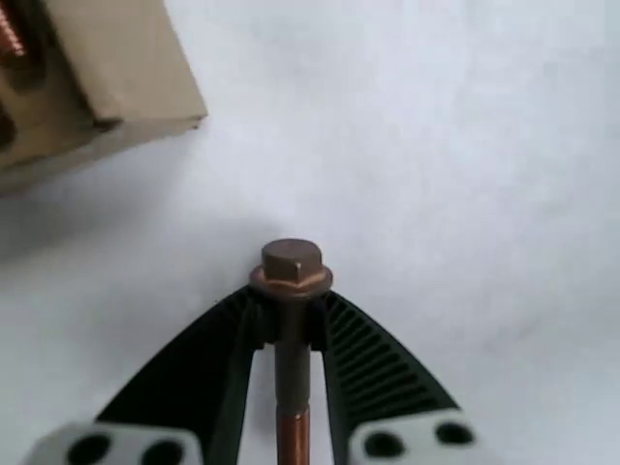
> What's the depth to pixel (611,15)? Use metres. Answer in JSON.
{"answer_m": 0.139}
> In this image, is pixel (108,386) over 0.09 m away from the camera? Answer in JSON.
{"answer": true}
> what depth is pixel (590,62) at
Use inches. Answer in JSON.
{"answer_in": 5.6}
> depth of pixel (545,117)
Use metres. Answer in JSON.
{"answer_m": 0.148}
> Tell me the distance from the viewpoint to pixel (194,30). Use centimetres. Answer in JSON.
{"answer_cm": 13.5}
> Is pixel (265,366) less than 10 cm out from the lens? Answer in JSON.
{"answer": false}
